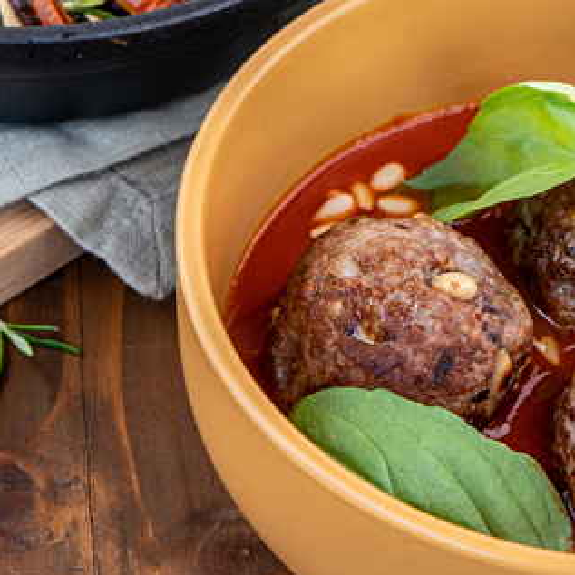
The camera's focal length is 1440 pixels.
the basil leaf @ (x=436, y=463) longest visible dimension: 5.5 cm.
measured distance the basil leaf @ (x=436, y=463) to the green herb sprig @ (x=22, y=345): 14.1 cm.
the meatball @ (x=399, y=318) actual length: 5.0 cm.
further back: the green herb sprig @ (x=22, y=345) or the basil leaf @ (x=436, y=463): The green herb sprig.
